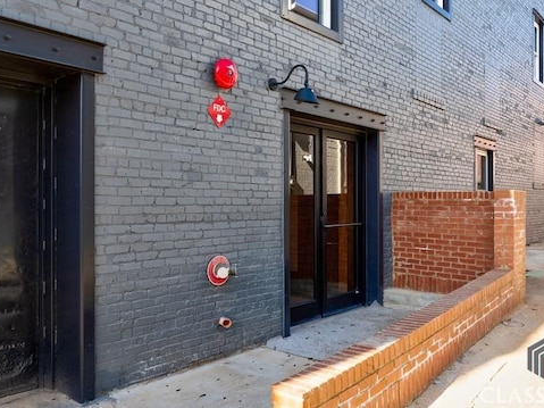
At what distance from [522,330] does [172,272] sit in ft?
11.5

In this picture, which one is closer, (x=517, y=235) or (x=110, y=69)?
(x=110, y=69)

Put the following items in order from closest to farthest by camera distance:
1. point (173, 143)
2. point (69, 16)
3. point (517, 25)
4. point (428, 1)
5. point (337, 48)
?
point (69, 16) → point (173, 143) → point (337, 48) → point (428, 1) → point (517, 25)

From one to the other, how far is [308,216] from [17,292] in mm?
3152

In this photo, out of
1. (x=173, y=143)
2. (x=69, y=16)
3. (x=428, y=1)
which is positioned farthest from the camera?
(x=428, y=1)

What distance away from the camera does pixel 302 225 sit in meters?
5.59

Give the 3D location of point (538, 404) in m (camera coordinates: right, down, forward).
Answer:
(1.76, 1.32, 3.35)

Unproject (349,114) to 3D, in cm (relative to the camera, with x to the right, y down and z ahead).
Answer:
(90, -105, 585)

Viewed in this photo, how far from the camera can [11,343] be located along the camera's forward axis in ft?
11.1

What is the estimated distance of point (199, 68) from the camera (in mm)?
4085

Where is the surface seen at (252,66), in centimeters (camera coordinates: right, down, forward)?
(-18, -127, 460)

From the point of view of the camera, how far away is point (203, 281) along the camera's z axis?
4.13 meters

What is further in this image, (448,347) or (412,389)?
(448,347)

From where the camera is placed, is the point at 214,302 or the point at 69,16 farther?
the point at 214,302

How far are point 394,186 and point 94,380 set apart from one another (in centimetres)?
480

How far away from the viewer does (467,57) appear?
8829 millimetres

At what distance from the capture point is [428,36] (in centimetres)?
759

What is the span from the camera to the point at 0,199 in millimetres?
3331

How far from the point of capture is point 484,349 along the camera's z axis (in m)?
4.40

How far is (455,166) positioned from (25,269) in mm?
7172

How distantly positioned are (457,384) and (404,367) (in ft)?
2.23

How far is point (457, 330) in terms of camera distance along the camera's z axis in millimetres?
4084

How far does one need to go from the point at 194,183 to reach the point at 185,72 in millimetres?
895
